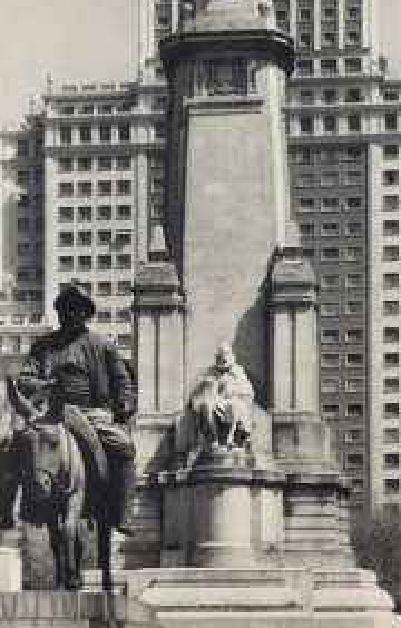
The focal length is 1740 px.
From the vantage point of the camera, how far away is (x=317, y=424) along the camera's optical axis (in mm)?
52539

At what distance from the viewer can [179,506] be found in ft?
166

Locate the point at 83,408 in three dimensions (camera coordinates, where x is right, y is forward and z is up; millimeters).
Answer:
(-1148, 17067, -929)

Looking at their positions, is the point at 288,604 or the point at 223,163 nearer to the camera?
the point at 288,604

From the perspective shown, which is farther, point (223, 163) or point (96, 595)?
point (223, 163)

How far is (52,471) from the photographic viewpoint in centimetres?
1575

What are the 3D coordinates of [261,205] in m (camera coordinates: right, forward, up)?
(1.89, 53.58, 3.33)

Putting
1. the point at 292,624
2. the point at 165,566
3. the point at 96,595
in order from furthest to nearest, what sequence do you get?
the point at 165,566
the point at 292,624
the point at 96,595

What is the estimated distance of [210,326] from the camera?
2093 inches

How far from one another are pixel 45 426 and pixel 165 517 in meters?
35.4

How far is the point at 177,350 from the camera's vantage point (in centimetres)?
5276

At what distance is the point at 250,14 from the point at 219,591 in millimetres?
20058

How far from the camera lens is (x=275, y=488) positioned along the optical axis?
51.0 metres

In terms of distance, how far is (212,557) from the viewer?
1896 inches

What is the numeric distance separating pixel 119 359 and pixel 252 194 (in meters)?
36.6

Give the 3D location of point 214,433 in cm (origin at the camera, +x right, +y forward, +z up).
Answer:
(41, 4987, -342)

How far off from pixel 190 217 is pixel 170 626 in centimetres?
1627

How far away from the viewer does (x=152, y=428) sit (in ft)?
172

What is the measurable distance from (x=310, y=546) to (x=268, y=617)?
33.6ft

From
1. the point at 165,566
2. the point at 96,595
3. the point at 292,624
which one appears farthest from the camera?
the point at 165,566

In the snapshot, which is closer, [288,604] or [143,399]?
[288,604]

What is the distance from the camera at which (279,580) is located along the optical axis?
45.2 metres

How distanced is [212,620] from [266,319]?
44.5ft
